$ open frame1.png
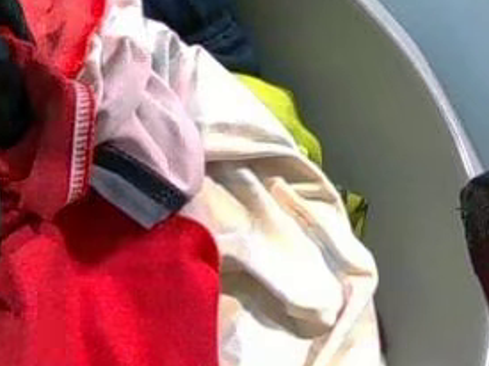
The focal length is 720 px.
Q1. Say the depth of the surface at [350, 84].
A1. Looks like 41.2 cm.

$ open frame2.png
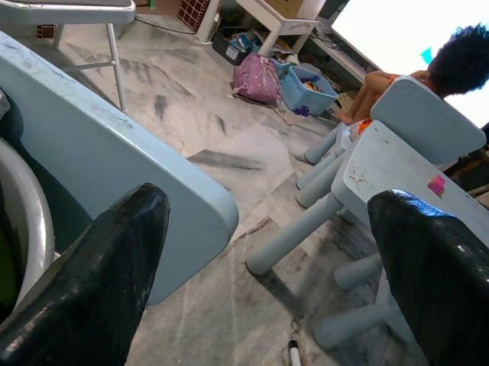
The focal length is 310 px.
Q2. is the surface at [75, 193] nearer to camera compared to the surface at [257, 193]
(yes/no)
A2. yes

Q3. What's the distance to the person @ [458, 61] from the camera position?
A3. Roughly 98.7 cm from the viewpoint.

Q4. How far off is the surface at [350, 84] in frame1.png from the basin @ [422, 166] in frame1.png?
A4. Just about 6.2 cm.

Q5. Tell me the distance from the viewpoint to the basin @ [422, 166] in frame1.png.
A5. The basin @ [422, 166] in frame1.png sits about 38.8 cm away.

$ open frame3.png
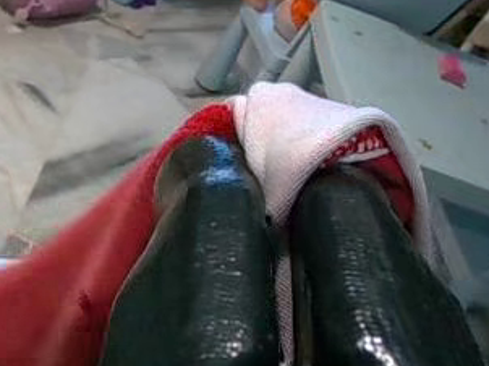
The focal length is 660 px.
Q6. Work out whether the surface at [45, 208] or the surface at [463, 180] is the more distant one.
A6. It would be the surface at [45, 208].

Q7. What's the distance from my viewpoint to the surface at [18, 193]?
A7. It's 125.4 cm away.

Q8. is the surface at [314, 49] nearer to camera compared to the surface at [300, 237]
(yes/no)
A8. no

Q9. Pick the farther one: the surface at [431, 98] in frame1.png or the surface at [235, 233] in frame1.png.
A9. The surface at [431, 98] in frame1.png is the more distant one.

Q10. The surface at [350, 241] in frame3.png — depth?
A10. About 6.8 cm.

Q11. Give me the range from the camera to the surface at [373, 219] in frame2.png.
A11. Looks like 10.1 cm.

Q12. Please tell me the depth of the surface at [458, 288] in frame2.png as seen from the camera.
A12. The depth is 6.3 cm.

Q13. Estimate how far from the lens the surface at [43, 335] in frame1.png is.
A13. Looks like 24.1 cm.

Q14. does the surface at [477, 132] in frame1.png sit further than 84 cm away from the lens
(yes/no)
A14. no

